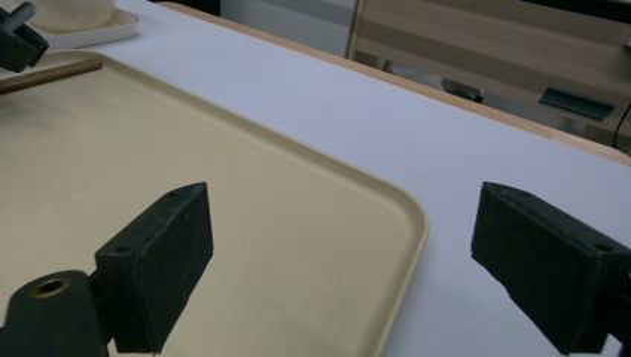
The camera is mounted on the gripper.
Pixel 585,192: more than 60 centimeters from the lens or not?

no

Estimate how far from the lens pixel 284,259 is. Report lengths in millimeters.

179 millimeters, roughly.

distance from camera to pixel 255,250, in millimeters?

About 181 millimeters from the camera.

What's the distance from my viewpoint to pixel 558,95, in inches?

That's 45.8 inches.

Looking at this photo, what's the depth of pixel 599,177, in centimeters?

The camera is 30.3 centimeters from pixel 599,177.

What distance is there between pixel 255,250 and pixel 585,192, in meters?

Straight line: 0.290 meters.

